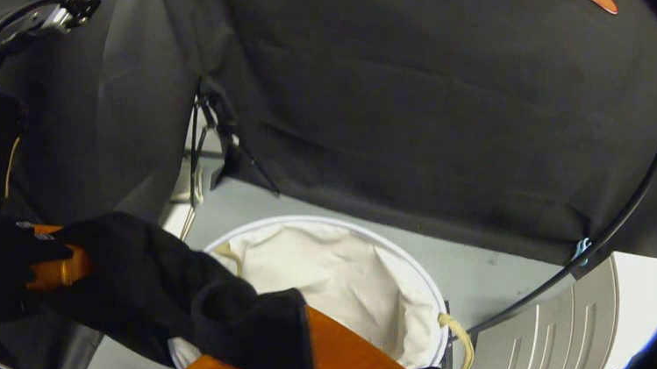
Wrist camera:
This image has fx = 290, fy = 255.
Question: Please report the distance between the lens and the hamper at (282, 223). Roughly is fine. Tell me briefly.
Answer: The hamper at (282, 223) sits about 41 cm away.

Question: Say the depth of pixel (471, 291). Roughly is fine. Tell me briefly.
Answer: Maybe 80 cm.

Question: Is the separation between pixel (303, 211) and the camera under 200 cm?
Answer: yes

